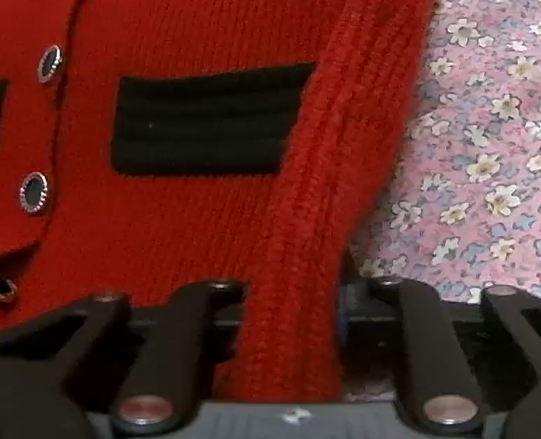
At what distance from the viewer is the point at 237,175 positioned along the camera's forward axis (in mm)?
197

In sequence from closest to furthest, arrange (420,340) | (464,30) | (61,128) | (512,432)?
(512,432), (420,340), (464,30), (61,128)

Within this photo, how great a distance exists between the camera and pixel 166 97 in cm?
21.9

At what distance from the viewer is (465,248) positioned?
13.9 centimetres

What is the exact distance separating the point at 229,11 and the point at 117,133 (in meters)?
0.077

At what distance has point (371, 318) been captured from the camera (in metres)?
0.097

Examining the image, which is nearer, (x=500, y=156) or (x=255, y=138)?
(x=500, y=156)

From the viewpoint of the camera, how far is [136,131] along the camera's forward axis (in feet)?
0.734

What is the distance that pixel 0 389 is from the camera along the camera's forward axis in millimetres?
61

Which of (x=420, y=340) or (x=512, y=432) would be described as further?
(x=420, y=340)

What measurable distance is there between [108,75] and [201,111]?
6.6cm

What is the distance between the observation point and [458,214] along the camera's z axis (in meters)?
0.145

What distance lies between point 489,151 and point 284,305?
91 millimetres

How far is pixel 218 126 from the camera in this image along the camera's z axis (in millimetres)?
204

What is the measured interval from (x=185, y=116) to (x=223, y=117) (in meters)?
0.019

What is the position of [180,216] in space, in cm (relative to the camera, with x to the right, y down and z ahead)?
(-3.5, -0.1, 20.3)

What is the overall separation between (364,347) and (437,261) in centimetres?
5.1

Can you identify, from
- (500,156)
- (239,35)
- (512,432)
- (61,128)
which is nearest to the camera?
(512,432)

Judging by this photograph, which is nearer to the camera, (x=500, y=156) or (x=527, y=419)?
(x=527, y=419)

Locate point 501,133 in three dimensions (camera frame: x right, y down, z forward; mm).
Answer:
(73, -26, 152)

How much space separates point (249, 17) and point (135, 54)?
0.196 ft

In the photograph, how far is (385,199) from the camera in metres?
0.160

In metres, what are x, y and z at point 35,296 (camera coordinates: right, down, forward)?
(-0.106, 0.037, 0.218)
